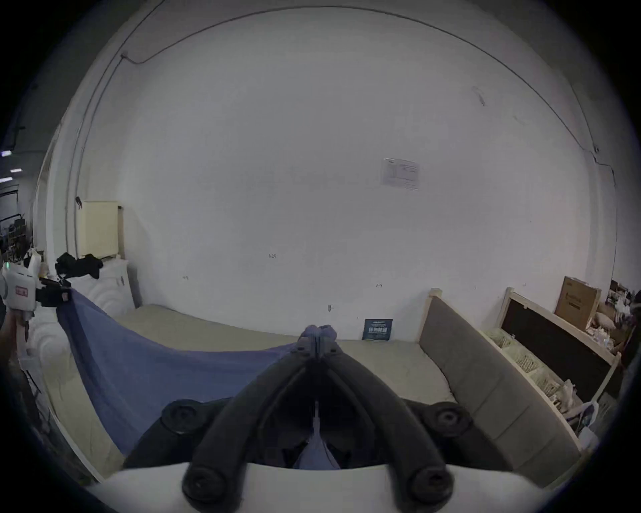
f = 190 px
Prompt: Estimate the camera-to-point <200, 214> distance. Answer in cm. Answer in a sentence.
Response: From the viewpoint of this photo, point <200, 214> is 99.6 cm away.

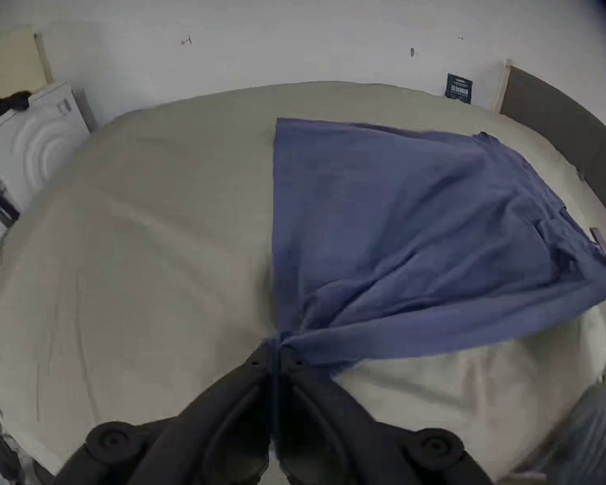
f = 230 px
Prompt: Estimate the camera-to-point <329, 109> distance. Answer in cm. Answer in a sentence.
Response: From the viewpoint of this photo, point <329, 109> is 50.3 cm away.

